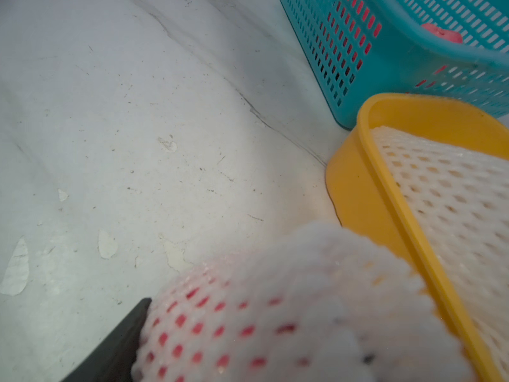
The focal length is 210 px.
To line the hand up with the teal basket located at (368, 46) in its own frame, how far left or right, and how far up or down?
11.1 cm right, 10.5 cm up
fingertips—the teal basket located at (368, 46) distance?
Around 21.1 cm
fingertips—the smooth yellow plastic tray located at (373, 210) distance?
Around 10.6 cm
